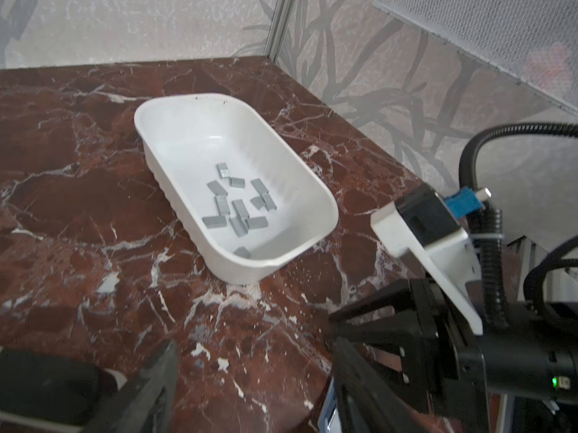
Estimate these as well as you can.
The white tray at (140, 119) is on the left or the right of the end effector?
left
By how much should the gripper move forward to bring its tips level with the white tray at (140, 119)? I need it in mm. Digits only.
230
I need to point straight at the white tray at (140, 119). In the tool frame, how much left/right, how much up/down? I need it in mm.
left: 124, up: 50
